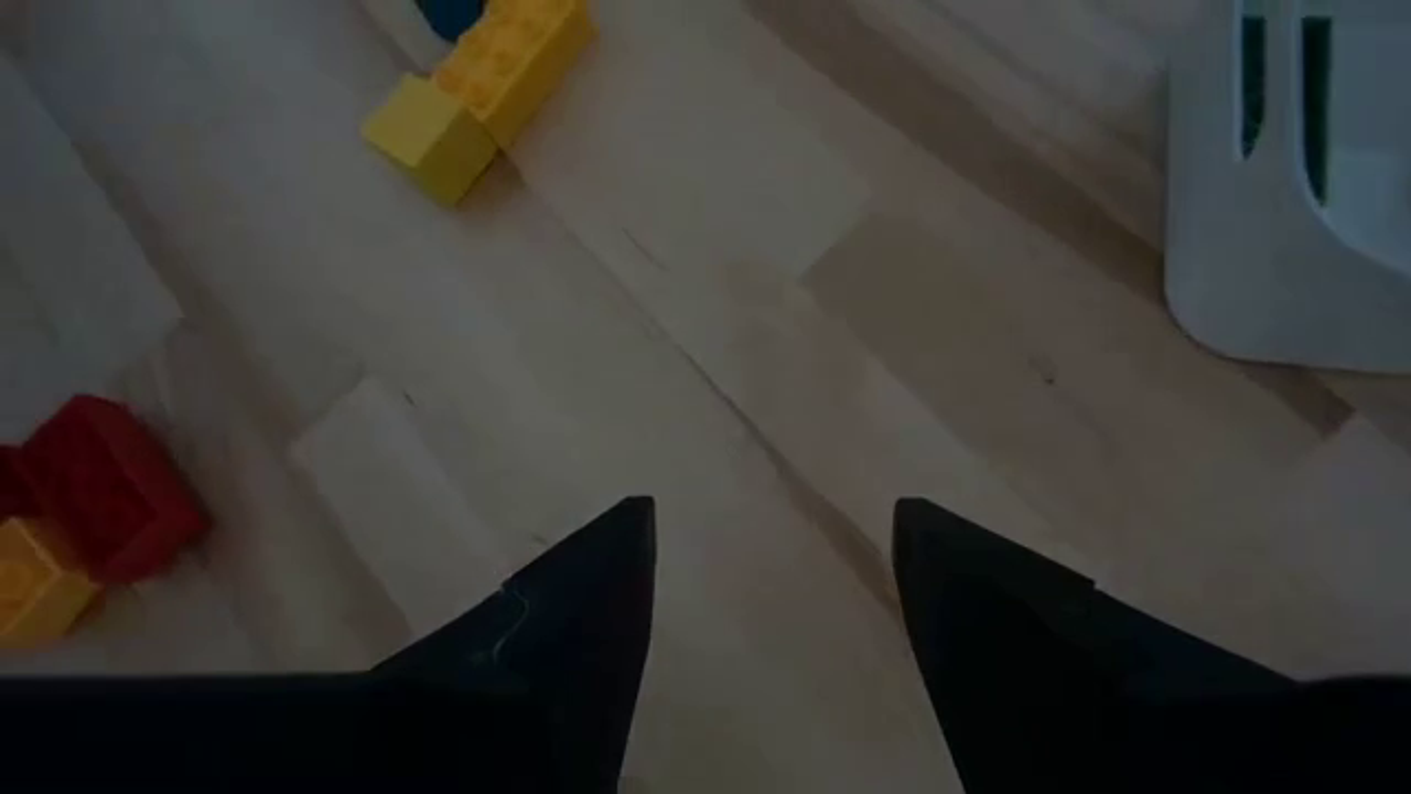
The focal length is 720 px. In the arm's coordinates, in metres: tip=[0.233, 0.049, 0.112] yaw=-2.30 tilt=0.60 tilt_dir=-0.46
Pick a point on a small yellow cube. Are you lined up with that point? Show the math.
Small yellow cube: at (47, 587)
Where the gripper would land if it went straight down: (814, 541)
Offset right in the image ≈ -0.258 m
Offset up in the image ≈ -0.016 m
Image right, in the arm's axes = (cos(yaw), sin(yaw)) = (cos(-2.30), sin(-2.30)) = (-0.666, -0.746)
Image up, in the arm's axes = (-sin(yaw), cos(yaw)) = (0.746, -0.666)
Move = offset right × image right + offset up × image up = -0.258 × (-0.666, -0.746) + (-0.016) × (0.746, -0.666) = (0.160, 0.203) m
New position = tip + move = (0.233, 0.049) + (0.160, 0.203) = (0.393, 0.252) m
Distance to move = √(0.160² + 0.203²) = 0.258 m
Lined up (within 0.02 m)? 0.258 ≥ 0.02, so no
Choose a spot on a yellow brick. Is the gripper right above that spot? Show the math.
Yellow brick: at (424, 131)
Where the gripper would land if it went straight down: (814, 541)
Offset right in the image ≈ -0.132 m
Offset up in the image ≈ 0.143 m
Image right, in the arm's axes = (cos(yaw), sin(yaw)) = (cos(-2.30), sin(-2.30)) = (-0.666, -0.746)
Image up, in the arm's axes = (-sin(yaw), cos(yaw)) = (0.746, -0.666)
Move = offset right × image right + offset up × image up = -0.132 × (-0.666, -0.746) + 0.143 × (0.746, -0.666) = (0.195, 0.003) m
New position = tip + move = (0.233, 0.049) + (0.195, 0.003) = (0.428, 0.052) m
Distance to move = √(0.195² + 0.003²) = 0.195 m
Lined up (within 0.02 m)? 0.195 ≥ 0.02, so no
